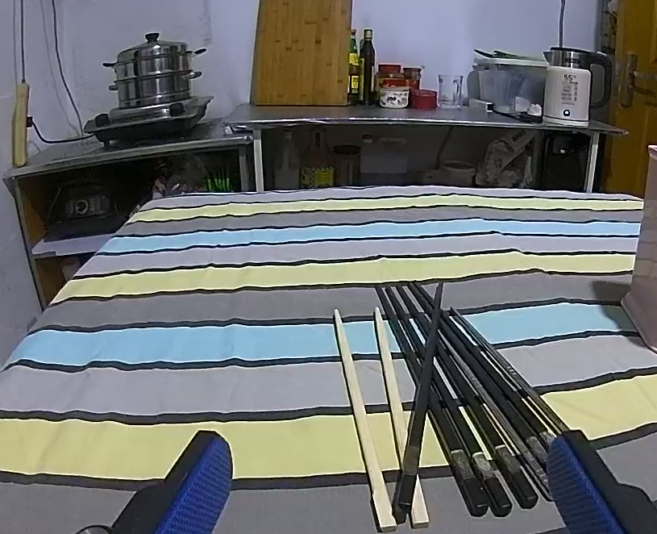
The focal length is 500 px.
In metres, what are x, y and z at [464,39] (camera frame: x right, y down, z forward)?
(0.469, -0.836, 1.616)

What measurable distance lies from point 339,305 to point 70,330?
0.219m

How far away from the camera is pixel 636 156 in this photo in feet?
4.749

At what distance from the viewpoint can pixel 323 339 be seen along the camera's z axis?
34.1 cm

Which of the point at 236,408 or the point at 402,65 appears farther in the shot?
the point at 402,65

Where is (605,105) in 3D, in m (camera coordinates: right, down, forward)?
(0.897, -0.559, 1.401)

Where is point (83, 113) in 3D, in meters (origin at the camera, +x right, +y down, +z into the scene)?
(-0.917, -0.573, 1.616)

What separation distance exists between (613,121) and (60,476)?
5.608 ft

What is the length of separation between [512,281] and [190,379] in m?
0.275

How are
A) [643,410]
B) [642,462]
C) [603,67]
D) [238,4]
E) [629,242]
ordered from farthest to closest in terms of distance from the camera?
[238,4] → [603,67] → [629,242] → [643,410] → [642,462]

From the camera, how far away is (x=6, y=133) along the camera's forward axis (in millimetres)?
1149

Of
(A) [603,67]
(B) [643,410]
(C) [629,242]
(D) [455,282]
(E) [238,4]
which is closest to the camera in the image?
(B) [643,410]

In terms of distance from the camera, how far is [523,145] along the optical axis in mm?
1544

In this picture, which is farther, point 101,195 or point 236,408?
point 101,195

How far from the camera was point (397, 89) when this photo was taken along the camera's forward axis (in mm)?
1542

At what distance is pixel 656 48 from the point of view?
129.5 centimetres

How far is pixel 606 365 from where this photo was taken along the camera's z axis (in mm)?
290

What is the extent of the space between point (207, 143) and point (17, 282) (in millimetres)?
708

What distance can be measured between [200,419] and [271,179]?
4.501ft

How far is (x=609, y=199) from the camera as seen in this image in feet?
2.184

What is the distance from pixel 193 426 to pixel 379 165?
58.34 inches

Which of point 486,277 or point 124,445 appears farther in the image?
point 486,277

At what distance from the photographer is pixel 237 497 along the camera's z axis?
0.710 ft
